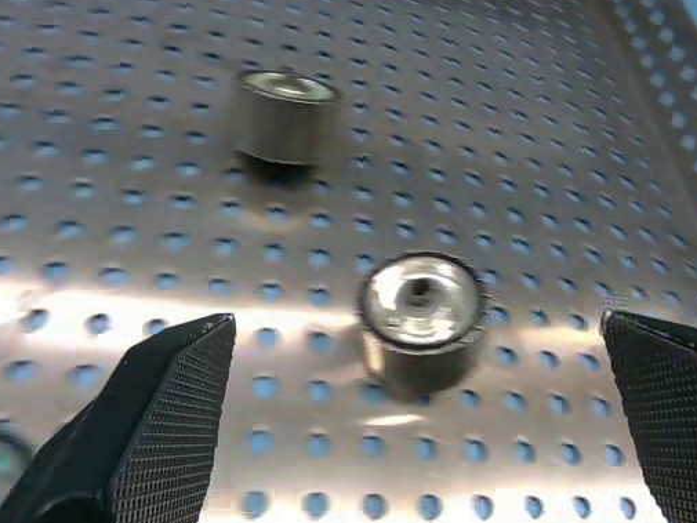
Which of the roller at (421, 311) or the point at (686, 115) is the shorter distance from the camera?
roller at (421, 311)
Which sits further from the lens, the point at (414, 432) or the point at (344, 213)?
point at (344, 213)
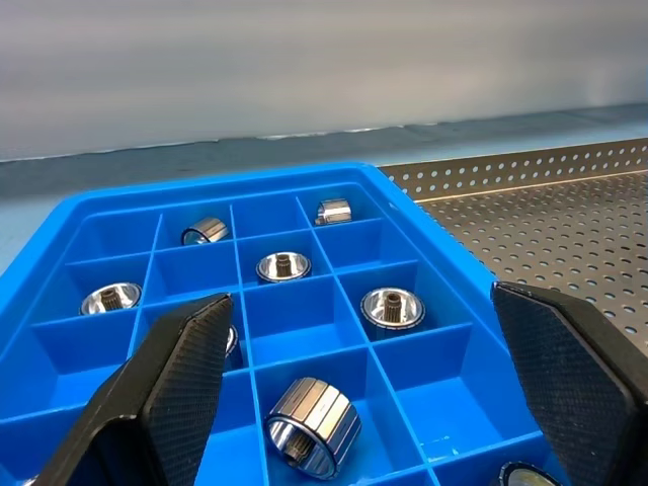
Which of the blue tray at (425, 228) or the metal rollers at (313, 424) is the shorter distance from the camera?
metal rollers
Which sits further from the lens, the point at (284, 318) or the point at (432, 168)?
point at (432, 168)
